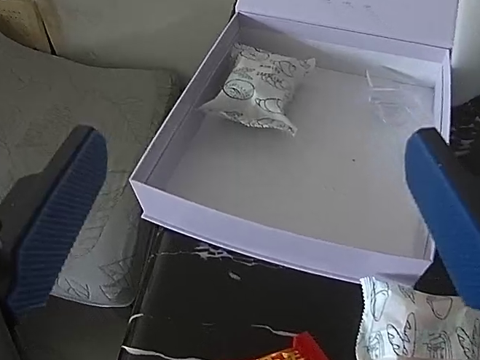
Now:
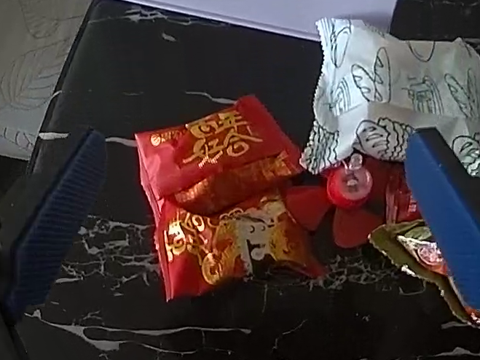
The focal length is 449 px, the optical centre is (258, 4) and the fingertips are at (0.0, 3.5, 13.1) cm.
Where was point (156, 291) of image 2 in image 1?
out of view
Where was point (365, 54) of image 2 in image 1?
[398, 316]
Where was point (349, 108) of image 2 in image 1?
[383, 357]
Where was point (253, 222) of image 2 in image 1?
out of view
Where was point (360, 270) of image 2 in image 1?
out of view
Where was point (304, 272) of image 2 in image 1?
out of view
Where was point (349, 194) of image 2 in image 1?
out of view
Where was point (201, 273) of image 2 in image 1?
out of view
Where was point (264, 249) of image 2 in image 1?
out of view
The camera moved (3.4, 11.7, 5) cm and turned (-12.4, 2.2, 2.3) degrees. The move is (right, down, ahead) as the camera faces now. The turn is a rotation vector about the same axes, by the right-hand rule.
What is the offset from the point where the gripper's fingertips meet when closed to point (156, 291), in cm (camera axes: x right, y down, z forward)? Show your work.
Match in image 1: out of view, so can't triangulate
Depth ~ 17.8 cm
Right of the camera ~ -4.8 cm
Down from the camera ~ 13.7 cm
Offset = (right, down, depth) - fingertips = (-4.8, 13.7, 17.8) - (0.0, 3.5, 13.1) = (-4.8, 10.2, 4.7) cm
Would closing now pinch that exact spot? no
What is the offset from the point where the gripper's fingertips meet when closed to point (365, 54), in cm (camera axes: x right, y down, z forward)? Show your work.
Match in image 1: (398, 316)
Lens distortion: too large to triangulate
Depth ~ 21.3 cm
Right of the camera = (x - centre x) * depth / focal length = (365 - 258) * 21.3 / 449 = 5.1 cm
Down from the camera = (y - centre y) * depth / focal length = (54 - 4) * 21.3 / 449 = 2.4 cm
Offset = (right, down, depth) - fingertips = (5.1, 2.4, 21.3) - (0.0, 3.5, 13.1) = (5.1, -1.1, 8.2) cm
Would closing now pinch that exact spot? no
